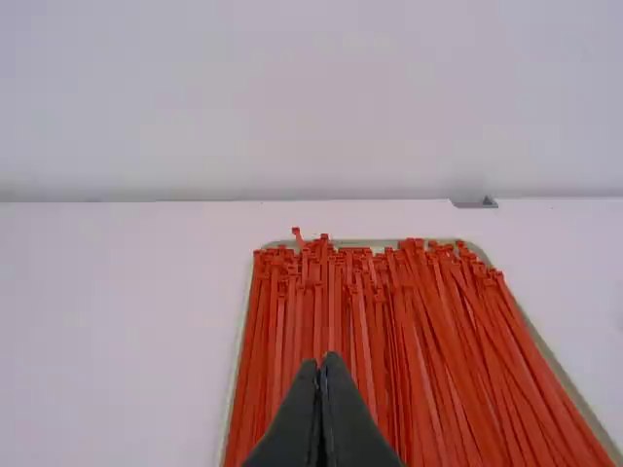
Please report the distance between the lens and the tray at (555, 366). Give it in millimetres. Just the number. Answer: 311
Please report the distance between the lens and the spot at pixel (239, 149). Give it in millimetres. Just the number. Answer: 541
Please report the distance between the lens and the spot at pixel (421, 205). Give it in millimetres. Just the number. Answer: 552
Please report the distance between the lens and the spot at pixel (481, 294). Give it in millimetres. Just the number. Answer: 377
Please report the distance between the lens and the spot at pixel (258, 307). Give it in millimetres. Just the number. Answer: 360
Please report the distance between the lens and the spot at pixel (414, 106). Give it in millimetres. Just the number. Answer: 522
